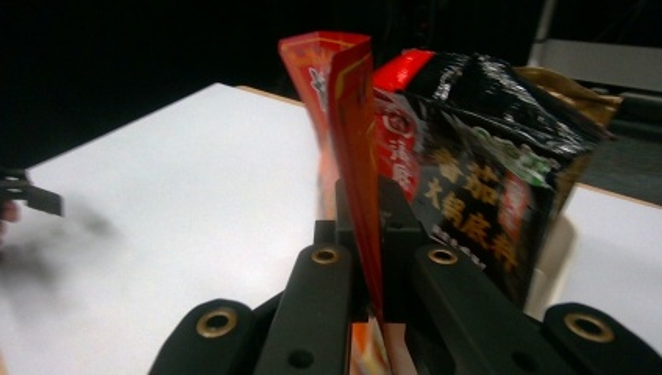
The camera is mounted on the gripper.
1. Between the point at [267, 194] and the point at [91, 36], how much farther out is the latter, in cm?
58.2
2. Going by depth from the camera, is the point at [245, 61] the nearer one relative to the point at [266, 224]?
no
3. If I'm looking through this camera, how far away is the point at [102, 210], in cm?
45.6
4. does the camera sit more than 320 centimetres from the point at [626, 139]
no
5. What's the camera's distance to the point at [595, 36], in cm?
144.4
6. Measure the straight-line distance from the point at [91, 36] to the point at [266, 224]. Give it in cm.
103.4
